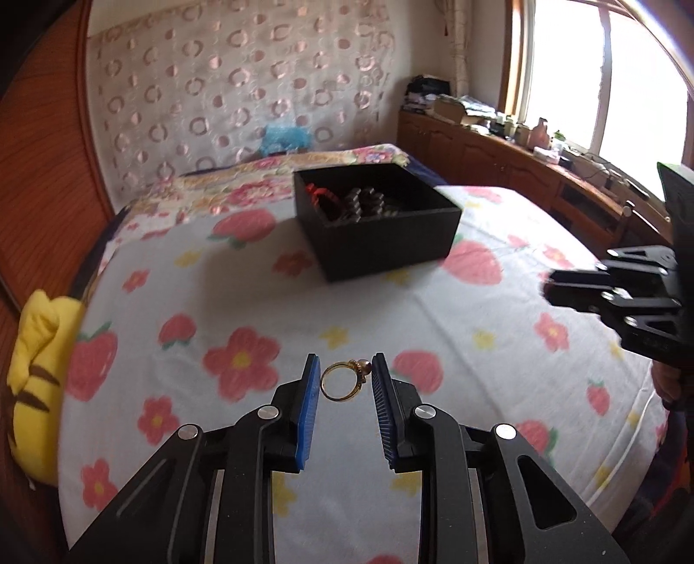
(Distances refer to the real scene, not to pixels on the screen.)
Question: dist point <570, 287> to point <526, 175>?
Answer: approximately 138.7cm

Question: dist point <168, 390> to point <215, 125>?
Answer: approximately 202.3cm

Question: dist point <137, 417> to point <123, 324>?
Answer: approximately 9.8cm

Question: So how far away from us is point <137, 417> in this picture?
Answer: approximately 12.6cm

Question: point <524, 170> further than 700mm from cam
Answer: yep

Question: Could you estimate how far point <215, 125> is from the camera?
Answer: approximately 147.0cm

